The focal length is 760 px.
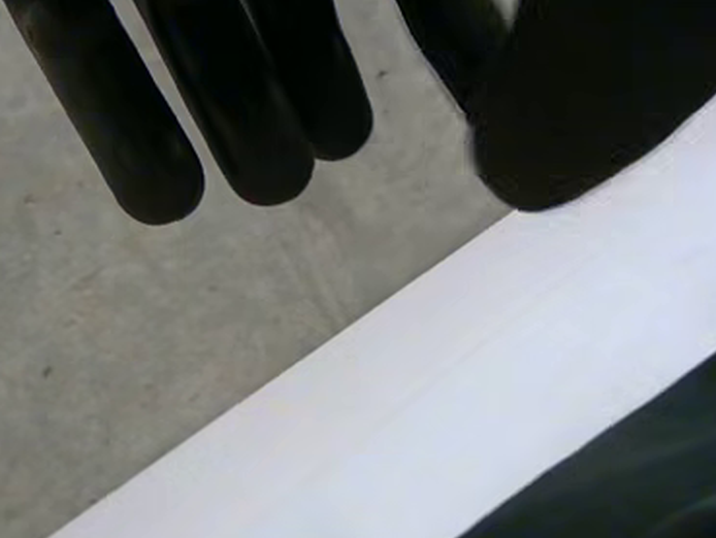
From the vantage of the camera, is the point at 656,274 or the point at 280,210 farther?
the point at 280,210

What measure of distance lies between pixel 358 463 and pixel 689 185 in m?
0.32

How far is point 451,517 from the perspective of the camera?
34.5cm

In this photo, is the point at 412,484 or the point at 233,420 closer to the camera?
the point at 412,484

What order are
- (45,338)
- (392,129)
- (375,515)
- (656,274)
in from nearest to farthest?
(375,515) < (656,274) < (45,338) < (392,129)

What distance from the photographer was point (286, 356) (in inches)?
24.37

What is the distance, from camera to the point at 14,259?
52.8cm

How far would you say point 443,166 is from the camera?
2.208 ft

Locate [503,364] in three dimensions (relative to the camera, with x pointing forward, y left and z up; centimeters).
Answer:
(44.7, -8.4, -5.5)

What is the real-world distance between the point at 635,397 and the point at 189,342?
1.127 ft

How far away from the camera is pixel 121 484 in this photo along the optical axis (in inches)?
22.39

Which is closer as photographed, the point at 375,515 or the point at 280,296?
the point at 375,515

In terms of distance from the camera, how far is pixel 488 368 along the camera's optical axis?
0.45m

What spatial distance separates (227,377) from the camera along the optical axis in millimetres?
600

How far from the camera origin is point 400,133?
652 mm

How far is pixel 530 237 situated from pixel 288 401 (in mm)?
232

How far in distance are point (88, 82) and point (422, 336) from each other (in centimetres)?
43.4

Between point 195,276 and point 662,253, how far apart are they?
33.3cm

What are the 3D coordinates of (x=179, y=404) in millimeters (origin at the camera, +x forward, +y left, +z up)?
(585, 135, -102)

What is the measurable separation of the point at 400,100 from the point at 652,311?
315 mm

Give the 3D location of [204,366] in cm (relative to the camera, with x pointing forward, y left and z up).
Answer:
(59.2, 11.7, -7.3)

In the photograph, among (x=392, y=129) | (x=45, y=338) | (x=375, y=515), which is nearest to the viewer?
(x=375, y=515)

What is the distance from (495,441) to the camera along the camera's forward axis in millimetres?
380
